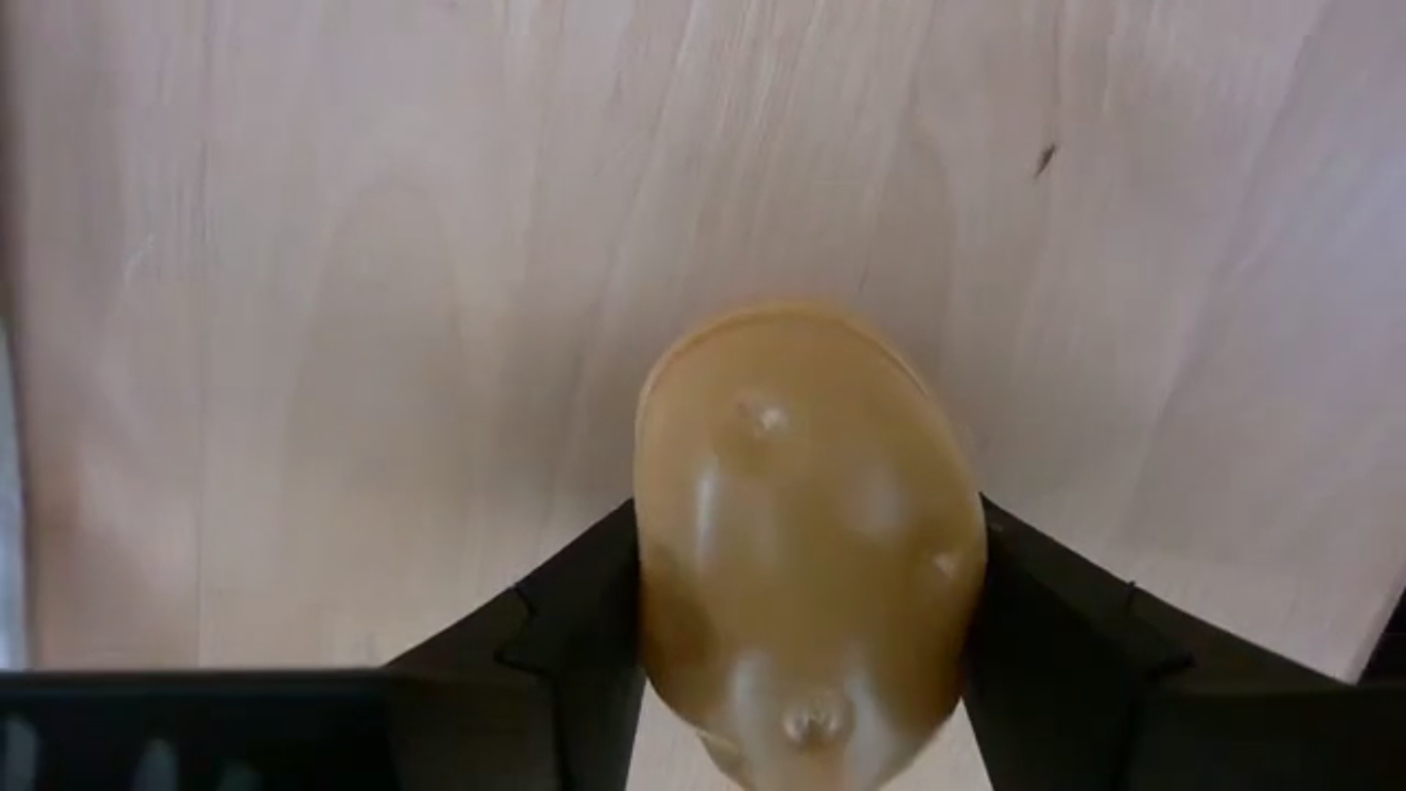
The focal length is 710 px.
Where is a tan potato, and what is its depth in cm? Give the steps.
Location: (807, 506)
Edges: (642, 548), (985, 548)
Size in the image = 985 - 642 = 343 px
Real size ~ 3.8 cm
Depth = focal length * real size / size in the image = 710 * 3.8 / 343 = 7.9 cm
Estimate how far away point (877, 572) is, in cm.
7.5
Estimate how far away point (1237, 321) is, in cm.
8.7
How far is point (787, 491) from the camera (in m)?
0.07
